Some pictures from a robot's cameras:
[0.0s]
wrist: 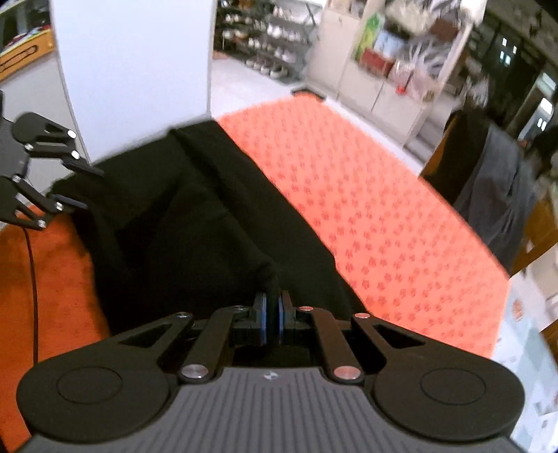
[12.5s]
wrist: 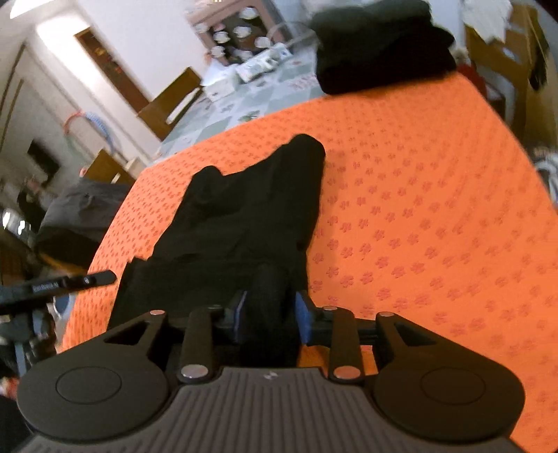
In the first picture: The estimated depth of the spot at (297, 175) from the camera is 43.9cm.
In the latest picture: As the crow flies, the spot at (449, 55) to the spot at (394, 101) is 17.5cm.
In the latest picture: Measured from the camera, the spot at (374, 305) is 19.2cm away.
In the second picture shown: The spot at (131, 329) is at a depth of 7.5cm.
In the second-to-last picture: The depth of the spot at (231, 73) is 241.9cm.
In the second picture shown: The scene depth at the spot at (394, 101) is 34.8cm.
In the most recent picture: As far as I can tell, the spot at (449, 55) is 30.9cm from the camera.
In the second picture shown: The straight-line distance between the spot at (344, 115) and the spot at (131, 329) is 40.8cm.
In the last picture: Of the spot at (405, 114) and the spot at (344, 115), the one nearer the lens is the spot at (405, 114).
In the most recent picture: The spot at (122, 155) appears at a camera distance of 279.0cm.
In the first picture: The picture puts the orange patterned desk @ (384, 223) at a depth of 42.1cm.
